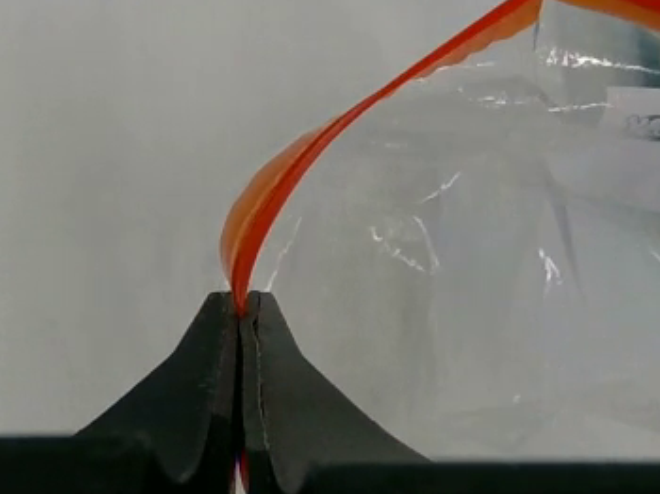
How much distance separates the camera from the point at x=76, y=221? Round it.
Close to 31 cm.

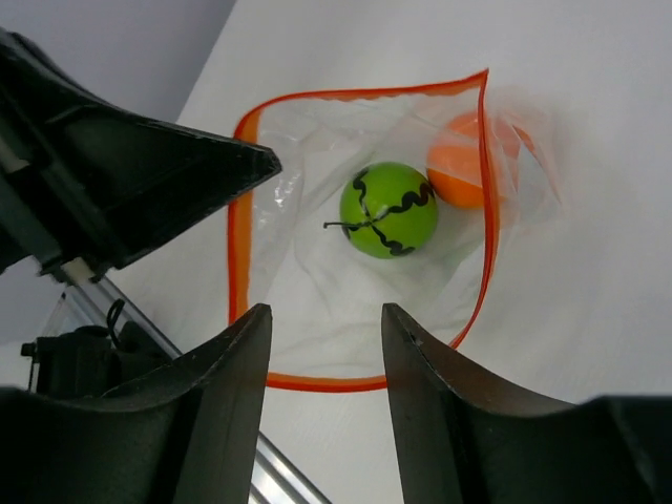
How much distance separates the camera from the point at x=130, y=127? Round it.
Close to 17 cm.

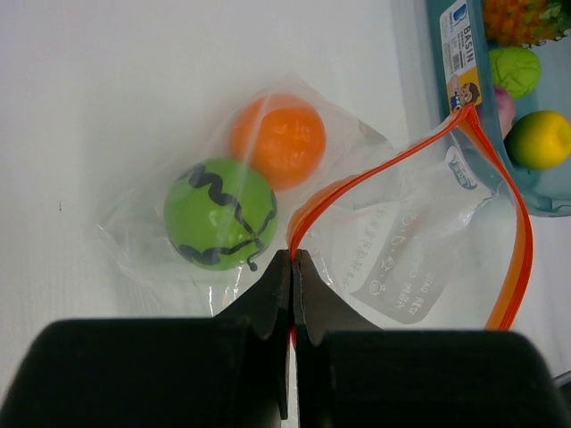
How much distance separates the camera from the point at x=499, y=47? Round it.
Close to 45 cm.

